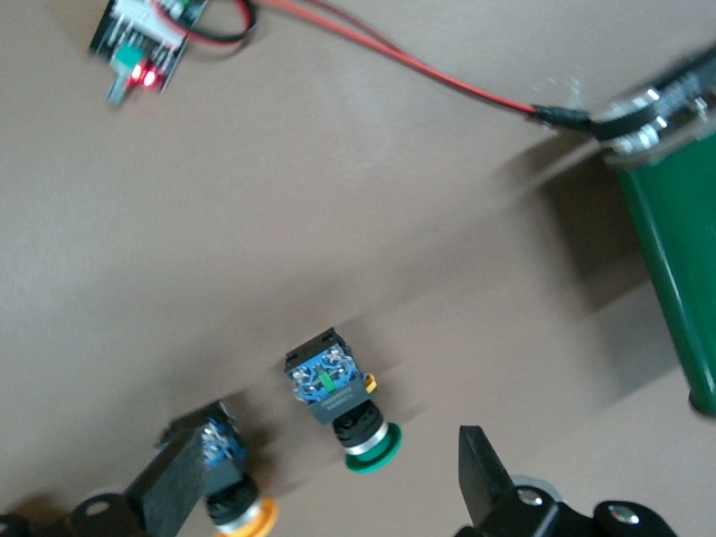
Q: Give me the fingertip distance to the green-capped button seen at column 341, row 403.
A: 2.9 in
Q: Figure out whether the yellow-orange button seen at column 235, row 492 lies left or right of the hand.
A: left
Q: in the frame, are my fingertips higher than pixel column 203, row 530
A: yes
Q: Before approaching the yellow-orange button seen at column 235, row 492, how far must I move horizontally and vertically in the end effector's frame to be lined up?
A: left 2.4 in, down 2.7 in
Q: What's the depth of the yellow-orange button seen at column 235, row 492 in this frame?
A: 9.6 in
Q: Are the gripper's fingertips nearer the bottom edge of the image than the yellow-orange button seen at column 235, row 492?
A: no
